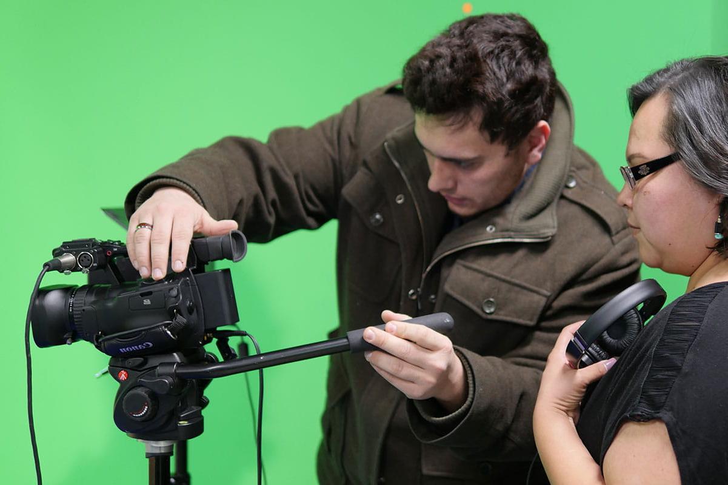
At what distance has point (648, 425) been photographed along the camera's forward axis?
2.52 feet

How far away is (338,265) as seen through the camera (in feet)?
5.37

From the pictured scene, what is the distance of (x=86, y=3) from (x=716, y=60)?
146cm

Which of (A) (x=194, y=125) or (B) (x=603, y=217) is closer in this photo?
(B) (x=603, y=217)

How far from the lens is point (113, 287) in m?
1.00

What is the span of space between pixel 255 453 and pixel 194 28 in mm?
1144

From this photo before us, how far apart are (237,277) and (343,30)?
2.52 ft

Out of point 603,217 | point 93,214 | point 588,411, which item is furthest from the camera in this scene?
point 93,214

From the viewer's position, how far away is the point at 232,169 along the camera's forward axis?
4.63 feet

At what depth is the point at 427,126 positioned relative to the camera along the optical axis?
4.33 feet

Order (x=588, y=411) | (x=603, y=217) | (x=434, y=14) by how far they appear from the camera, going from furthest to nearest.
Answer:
(x=434, y=14) → (x=603, y=217) → (x=588, y=411)

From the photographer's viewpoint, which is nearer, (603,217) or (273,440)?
(603,217)

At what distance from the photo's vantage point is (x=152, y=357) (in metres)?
0.99

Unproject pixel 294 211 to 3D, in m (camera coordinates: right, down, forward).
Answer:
(-0.15, -0.07, 1.53)

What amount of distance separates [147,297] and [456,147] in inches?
24.4

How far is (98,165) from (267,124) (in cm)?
47

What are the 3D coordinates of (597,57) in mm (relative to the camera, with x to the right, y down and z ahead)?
(613, -486, 1896)

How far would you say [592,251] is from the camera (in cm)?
135

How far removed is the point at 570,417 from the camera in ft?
3.22

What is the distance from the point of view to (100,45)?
1796 mm

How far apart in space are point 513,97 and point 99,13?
109 cm

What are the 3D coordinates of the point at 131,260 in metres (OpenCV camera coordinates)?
(-0.33, 0.03, 1.02)

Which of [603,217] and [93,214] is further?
[93,214]
